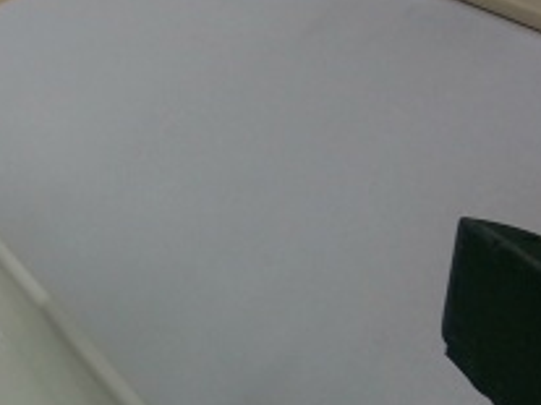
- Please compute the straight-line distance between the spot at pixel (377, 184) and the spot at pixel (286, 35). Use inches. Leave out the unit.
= 5.2
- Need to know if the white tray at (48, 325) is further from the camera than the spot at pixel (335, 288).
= nope
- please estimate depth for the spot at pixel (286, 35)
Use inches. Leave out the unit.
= 13.8
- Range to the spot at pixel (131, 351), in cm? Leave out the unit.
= 19.8
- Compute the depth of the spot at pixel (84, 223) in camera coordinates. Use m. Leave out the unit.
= 0.239
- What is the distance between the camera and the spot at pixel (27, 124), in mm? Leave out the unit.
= 286
